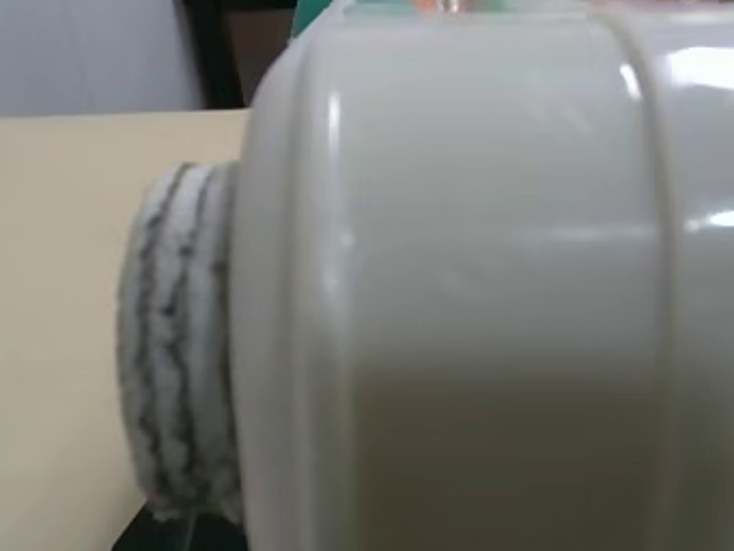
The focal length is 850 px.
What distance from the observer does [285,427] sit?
56 mm

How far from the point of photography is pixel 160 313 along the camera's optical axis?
0.202 feet

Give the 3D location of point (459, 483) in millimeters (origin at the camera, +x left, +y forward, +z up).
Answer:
(-6, 56, -14)

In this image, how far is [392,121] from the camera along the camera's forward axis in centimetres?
6.1

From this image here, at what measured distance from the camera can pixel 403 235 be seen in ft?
0.19

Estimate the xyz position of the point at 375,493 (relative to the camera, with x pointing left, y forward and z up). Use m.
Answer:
(-0.001, 0.056, -0.015)

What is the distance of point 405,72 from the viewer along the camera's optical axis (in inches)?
2.55

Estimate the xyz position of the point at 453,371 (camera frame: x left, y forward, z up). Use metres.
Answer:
(-0.006, 0.055, -0.006)

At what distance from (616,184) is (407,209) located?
0.047 ft

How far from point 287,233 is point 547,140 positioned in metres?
0.02

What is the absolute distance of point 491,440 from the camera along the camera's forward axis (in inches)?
2.19

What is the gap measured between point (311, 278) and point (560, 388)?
0.02 meters

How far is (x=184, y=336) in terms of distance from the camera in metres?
0.06

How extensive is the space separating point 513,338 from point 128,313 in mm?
29

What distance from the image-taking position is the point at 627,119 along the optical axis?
0.06 m

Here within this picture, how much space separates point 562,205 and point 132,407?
0.113ft

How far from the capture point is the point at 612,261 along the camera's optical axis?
2.19 inches
